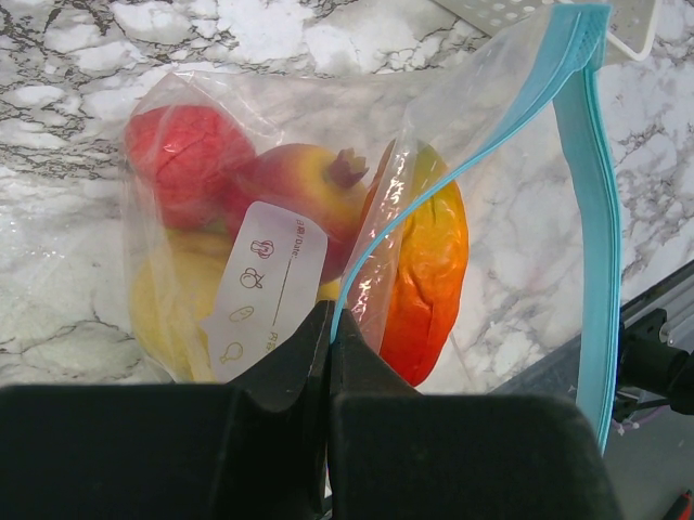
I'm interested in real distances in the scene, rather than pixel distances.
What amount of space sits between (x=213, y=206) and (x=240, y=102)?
0.089 metres

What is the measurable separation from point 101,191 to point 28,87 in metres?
0.061

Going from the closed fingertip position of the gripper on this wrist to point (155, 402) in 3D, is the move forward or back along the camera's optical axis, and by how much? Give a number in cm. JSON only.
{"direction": "back", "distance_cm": 11.7}

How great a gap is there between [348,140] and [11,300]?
0.232 meters

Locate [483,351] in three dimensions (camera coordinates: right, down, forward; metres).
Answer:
(0.133, 0.087, 0.424)

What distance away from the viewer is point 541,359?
1.558 feet

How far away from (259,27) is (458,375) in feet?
1.107

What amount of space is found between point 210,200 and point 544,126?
349 millimetres

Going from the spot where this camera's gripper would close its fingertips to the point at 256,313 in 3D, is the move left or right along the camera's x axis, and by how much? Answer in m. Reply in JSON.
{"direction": "left", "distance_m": 0.029}

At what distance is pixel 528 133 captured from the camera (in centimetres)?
41.1

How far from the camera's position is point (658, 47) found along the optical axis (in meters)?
0.502

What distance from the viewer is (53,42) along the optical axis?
0.728 ft

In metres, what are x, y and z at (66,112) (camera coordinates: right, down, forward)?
(-0.154, -0.084, 0.229)

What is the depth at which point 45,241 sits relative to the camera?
232 mm

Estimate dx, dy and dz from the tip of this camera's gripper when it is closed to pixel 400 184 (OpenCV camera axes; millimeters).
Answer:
(25, -49, 10)

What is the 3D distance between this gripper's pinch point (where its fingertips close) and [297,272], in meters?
0.026

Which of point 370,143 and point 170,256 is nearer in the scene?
point 170,256

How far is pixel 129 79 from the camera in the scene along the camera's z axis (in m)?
0.241

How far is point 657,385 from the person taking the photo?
502 millimetres

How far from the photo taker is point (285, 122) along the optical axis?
11.44 inches

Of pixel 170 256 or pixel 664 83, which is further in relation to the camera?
pixel 664 83

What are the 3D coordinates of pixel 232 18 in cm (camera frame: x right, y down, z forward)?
(-7.4, -15.4, 26.4)

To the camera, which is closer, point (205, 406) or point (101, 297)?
point (205, 406)

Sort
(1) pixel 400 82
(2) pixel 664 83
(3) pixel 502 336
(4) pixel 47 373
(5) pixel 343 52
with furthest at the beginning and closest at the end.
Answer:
(2) pixel 664 83 → (3) pixel 502 336 → (1) pixel 400 82 → (5) pixel 343 52 → (4) pixel 47 373

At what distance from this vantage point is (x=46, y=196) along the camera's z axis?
23.0 centimetres

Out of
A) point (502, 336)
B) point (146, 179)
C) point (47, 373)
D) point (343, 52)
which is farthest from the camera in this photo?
point (502, 336)

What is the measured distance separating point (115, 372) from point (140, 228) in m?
0.091
